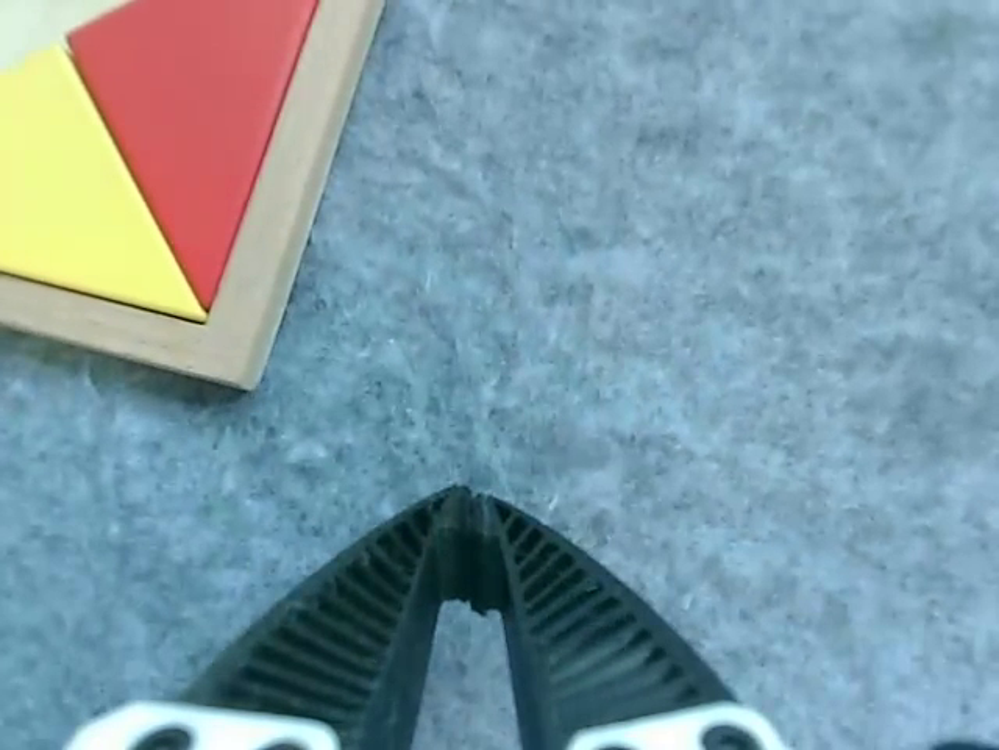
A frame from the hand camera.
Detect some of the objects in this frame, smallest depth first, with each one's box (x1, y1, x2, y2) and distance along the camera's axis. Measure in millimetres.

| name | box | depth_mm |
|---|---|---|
| yellow triangle block | [0, 45, 206, 322] | 136 |
| wooden puzzle tray | [0, 0, 382, 391] | 138 |
| red triangle block | [69, 0, 318, 309] | 140 |

